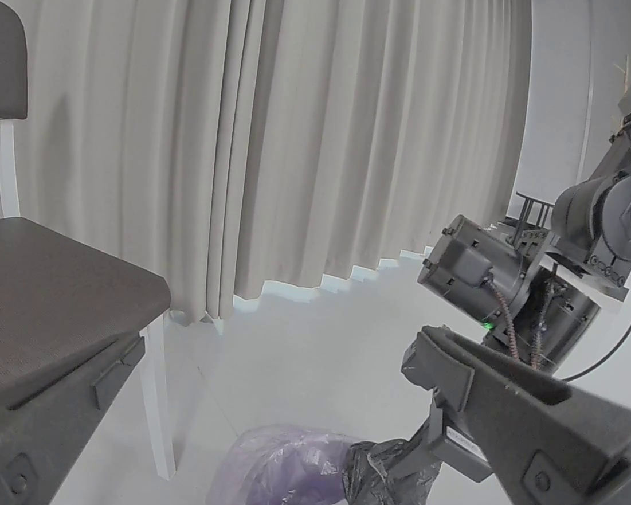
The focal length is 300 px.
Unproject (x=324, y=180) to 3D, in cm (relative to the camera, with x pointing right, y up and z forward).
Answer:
(3.3, 24.8, 100.7)

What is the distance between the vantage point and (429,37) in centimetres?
111.9

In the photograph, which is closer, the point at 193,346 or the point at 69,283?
the point at 69,283

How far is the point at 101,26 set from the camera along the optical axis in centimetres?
41.5

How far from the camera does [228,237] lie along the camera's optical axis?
81.9cm

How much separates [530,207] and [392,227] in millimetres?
1526

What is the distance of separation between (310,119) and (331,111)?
0.254 ft

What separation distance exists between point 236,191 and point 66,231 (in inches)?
17.91

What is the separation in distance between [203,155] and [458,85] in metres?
1.43

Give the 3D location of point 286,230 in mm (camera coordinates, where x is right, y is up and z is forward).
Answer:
(-105, 80, 1067)

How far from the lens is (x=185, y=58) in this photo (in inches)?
23.45

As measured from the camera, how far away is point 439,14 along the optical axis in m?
1.08

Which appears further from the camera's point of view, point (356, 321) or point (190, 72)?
point (356, 321)

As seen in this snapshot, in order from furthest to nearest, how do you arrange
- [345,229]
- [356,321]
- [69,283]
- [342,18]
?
[345,229]
[356,321]
[342,18]
[69,283]

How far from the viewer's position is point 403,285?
4.596 feet

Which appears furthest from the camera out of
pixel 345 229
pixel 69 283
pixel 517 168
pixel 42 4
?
pixel 517 168

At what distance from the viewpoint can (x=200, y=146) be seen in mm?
657

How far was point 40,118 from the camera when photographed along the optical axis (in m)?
0.46

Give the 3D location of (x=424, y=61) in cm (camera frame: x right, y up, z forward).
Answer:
(53.9, 85.5, 116.7)

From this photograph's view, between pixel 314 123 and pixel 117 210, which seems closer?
pixel 117 210

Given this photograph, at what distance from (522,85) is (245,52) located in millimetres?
2831

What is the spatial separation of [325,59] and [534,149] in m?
2.71

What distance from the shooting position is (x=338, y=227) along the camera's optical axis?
1198 millimetres
